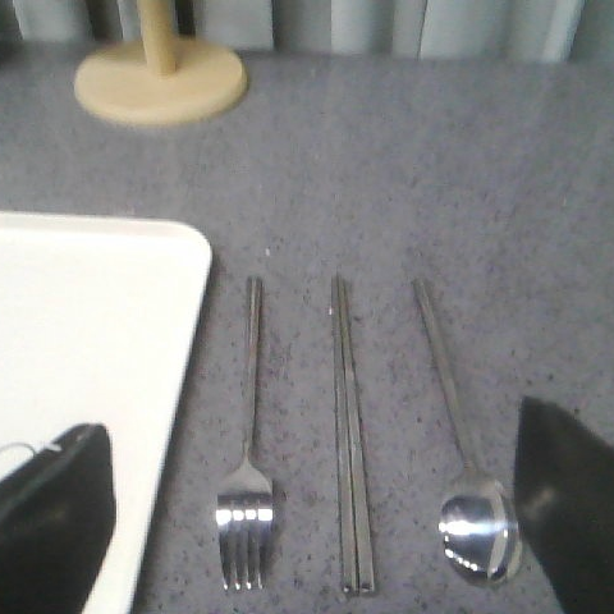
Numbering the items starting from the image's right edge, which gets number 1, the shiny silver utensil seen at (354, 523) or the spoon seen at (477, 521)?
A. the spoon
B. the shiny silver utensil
A
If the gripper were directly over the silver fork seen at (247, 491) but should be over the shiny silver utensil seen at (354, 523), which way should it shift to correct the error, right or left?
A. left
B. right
B
